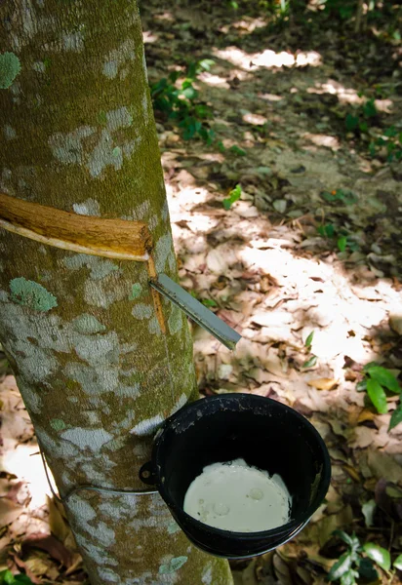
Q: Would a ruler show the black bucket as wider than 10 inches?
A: no
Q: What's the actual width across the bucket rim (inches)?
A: roughly 6.0 inches
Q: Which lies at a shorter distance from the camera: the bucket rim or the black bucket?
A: the bucket rim
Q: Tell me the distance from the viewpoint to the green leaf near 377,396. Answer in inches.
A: roughly 42.3 inches
